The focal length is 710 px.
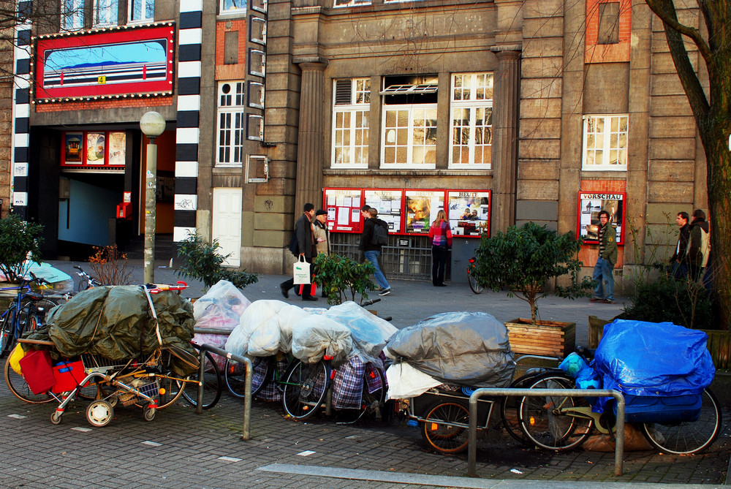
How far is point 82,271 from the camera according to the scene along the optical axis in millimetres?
11289

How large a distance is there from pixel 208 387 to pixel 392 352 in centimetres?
237

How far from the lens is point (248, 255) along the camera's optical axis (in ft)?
64.6

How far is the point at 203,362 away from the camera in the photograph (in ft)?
24.5

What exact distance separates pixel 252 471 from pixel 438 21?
47.5ft

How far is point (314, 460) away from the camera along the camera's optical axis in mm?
6008

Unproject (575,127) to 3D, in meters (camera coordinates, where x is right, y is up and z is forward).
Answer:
(4.78, 2.66, 16.17)

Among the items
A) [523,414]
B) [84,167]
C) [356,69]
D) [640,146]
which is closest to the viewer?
[523,414]

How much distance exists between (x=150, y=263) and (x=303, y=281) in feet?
9.11

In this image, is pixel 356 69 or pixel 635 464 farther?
pixel 356 69

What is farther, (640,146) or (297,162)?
(297,162)

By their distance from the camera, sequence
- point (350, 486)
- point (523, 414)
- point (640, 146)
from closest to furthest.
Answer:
point (350, 486) → point (523, 414) → point (640, 146)

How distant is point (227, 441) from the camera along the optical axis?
21.3 ft

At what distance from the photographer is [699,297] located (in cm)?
853

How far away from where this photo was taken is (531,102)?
16.4 meters

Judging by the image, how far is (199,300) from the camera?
8.95 m

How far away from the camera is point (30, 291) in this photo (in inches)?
392

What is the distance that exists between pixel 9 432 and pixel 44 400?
0.71 m

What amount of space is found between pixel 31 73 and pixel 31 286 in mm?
15577

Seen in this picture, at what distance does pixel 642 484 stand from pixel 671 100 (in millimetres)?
12168

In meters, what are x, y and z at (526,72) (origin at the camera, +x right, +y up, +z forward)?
(3.72, 3.97, 16.42)

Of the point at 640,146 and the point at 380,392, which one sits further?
the point at 640,146

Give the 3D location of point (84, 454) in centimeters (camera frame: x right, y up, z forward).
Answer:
(-234, -175, 592)
